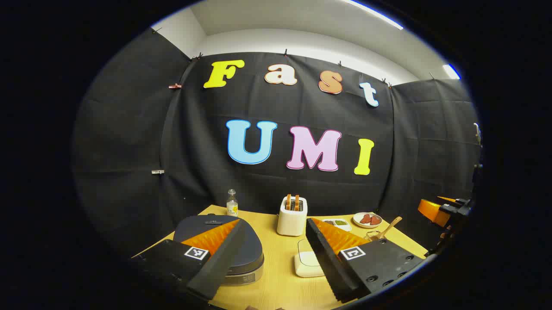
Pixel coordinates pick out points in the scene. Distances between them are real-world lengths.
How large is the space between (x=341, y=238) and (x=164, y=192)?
1.13 meters

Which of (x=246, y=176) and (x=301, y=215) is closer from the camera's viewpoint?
(x=301, y=215)

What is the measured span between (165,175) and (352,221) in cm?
133.1

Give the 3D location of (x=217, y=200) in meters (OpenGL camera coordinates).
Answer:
(-0.400, -0.328, -0.829)

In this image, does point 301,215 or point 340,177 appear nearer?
point 301,215

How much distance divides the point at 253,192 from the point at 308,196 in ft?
1.19

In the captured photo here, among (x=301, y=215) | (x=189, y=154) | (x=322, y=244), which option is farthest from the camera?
(x=189, y=154)

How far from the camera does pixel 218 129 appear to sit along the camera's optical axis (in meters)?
0.85

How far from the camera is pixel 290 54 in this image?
32.78 inches

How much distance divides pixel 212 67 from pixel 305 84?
31.68 inches

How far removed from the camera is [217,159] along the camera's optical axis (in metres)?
0.84

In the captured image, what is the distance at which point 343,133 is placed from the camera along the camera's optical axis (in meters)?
0.84

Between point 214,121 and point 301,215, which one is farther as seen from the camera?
point 214,121

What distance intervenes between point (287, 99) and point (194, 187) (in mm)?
947

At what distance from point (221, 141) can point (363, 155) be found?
3.255ft

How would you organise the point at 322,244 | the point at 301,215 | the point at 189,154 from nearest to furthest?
1. the point at 322,244
2. the point at 301,215
3. the point at 189,154

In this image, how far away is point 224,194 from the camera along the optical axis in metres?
0.83

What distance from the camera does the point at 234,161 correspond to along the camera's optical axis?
2.778ft

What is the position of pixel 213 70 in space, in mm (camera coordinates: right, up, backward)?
(-521, 820, -828)

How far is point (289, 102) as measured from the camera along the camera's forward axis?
0.84 m

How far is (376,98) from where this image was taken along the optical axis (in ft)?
2.71

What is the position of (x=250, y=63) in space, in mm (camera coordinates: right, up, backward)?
(-208, 861, -840)

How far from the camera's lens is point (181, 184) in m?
0.81
